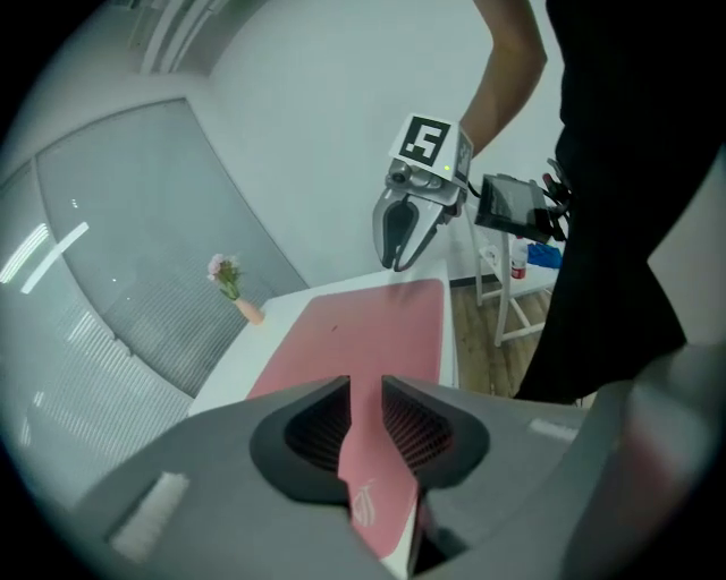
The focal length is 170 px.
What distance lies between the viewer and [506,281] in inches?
21.11

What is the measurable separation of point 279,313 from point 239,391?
11.74 inches

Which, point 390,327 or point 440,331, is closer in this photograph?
point 440,331

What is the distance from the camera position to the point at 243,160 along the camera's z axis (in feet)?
2.752

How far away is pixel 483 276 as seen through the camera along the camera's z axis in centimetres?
108.7

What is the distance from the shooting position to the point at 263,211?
40.92 inches

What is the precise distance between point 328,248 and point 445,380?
108.2cm

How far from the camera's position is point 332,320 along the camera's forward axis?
40.2cm

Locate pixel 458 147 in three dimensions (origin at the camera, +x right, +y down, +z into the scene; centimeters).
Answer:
(9.7, -14.8, 13.5)

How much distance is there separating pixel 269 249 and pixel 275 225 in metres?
0.177

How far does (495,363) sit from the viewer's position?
74.6 centimetres

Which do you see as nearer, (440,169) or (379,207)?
(440,169)

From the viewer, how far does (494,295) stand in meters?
0.973

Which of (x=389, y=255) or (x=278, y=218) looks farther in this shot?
(x=278, y=218)

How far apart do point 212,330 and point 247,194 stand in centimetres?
92.1

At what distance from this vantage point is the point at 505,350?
29.84 inches

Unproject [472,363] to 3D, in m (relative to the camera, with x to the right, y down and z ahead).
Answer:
(0.587, 0.406, 0.809)
